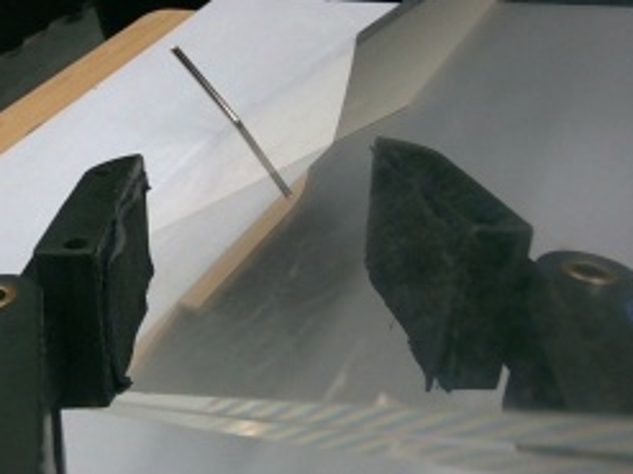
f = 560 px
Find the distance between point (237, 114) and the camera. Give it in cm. About 40.1 centimeters from the camera.
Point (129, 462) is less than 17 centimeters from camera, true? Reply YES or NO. NO.
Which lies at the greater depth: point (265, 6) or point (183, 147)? Point (265, 6) sits farther back.
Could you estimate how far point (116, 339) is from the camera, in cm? About 8.5 centimeters from the camera.
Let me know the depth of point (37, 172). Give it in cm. I'd estimate 36.8 centimeters.
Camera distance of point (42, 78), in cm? 197.2 centimeters, roughly.
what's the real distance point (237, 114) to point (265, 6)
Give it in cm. Looks like 19.6 centimeters.
